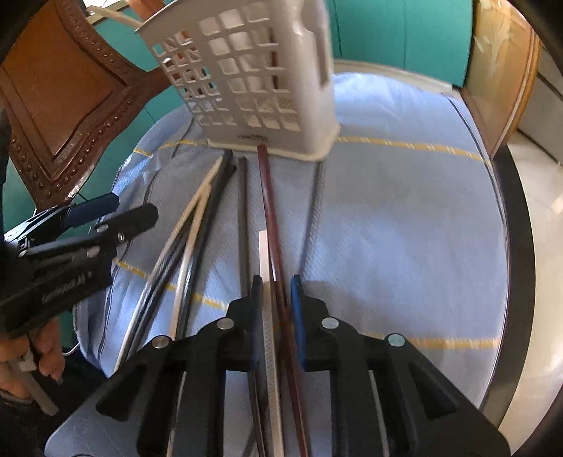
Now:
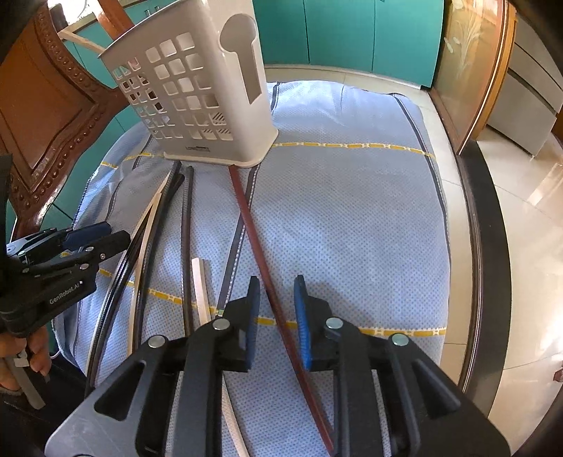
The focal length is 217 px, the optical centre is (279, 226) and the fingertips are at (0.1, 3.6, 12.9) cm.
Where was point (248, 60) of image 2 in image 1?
[318, 44]
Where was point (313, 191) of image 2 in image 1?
[387, 194]
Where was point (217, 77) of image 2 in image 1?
[290, 56]
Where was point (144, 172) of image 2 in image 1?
[186, 161]
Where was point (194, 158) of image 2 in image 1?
[247, 148]
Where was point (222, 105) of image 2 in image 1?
[293, 88]
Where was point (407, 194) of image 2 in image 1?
[474, 202]
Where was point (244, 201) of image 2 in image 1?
[312, 200]
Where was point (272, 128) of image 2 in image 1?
[335, 121]
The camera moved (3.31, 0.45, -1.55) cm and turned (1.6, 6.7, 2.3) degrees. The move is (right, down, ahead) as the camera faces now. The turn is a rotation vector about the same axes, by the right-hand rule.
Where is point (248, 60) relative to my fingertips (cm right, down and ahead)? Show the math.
Same point in image 1: (318, 44)
Lens distortion: too large to triangulate
Depth ≈ 13.0 cm
Right of the camera ≈ -2.4 cm
Down from the camera ≈ -12.8 cm
Offset = (right, down, depth) − fingertips = (-2.4, -12.8, 13.0) − (0.1, 3.6, 12.9) = (-2.5, -16.4, 0.1) cm
If I closed now, would that point be between the fingertips? no
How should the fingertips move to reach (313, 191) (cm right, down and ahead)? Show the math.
Same point in image 1: (387, 194)
Lens distortion: too large to triangulate
Depth ≈ 16.5 cm
Right of the camera = (x − centre x) × depth ÷ focal length = (313 − 279) × 16.5 ÷ 217 = 2.6 cm
Down from the camera = (y − centre y) × depth ÷ focal length = (191 − 226) × 16.5 ÷ 217 = -2.7 cm
Offset = (right, down, depth) − fingertips = (2.6, -2.7, 16.5) − (0.1, 3.6, 12.9) = (2.5, -6.3, 3.6) cm
If I closed now, would that point be between the fingertips? no
